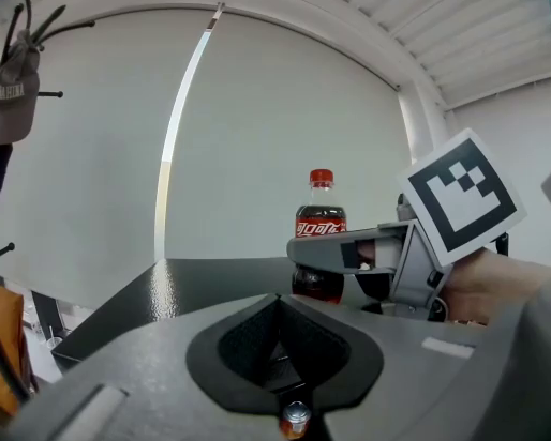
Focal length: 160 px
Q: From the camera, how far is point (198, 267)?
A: about 12.7in
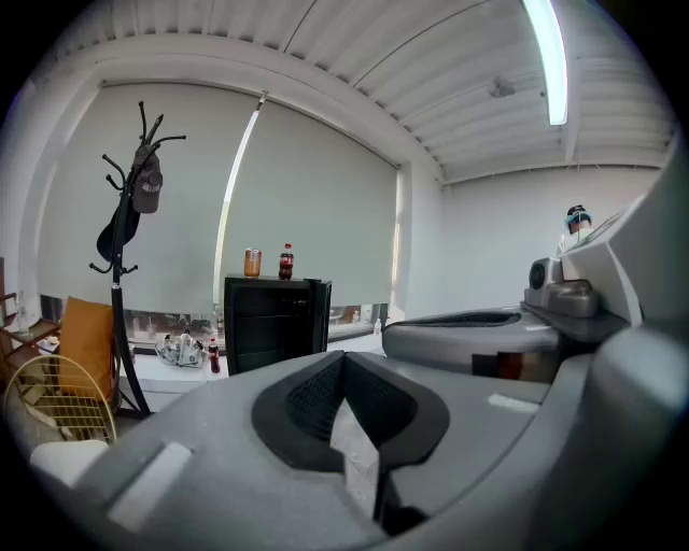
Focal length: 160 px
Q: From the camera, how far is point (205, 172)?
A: about 31.3in
